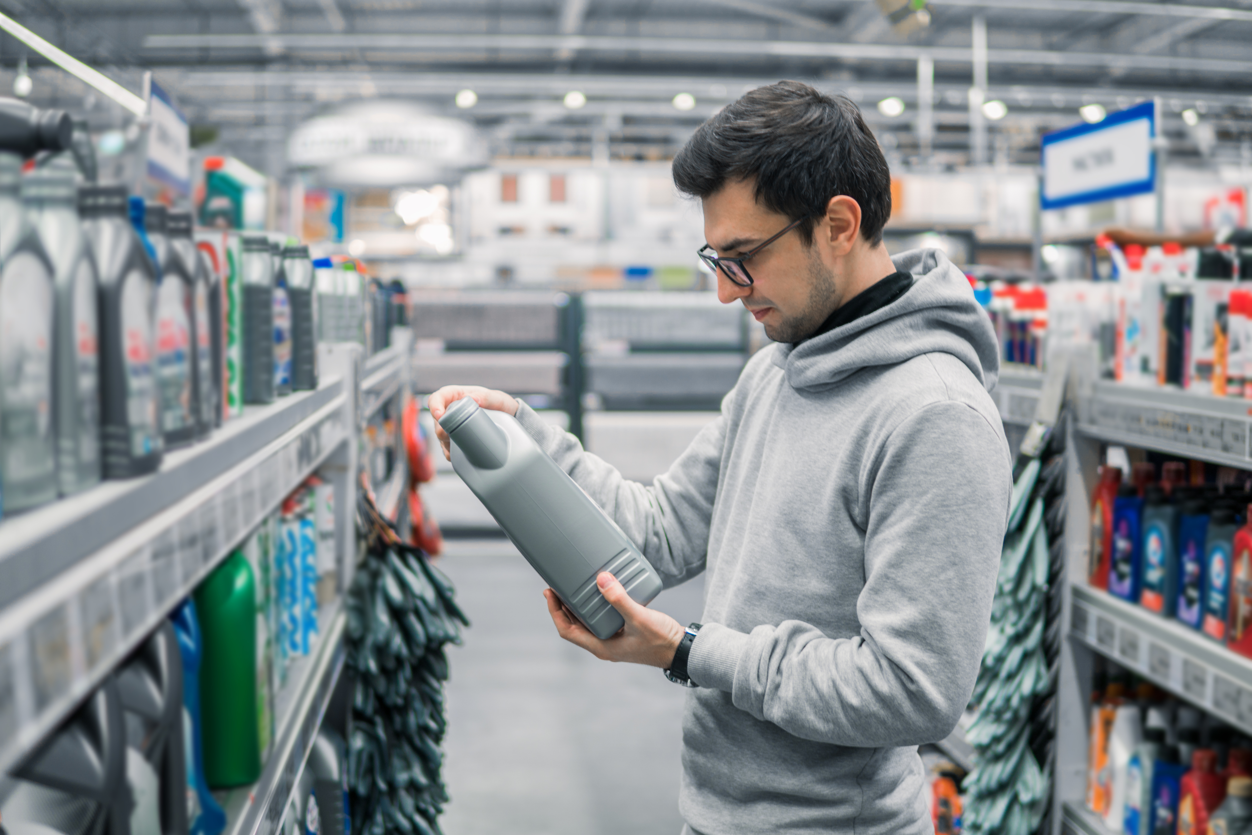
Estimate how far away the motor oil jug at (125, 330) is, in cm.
83.6
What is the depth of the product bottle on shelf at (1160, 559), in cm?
224.8
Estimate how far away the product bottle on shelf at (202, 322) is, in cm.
109.2
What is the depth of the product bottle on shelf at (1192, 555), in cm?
216.8
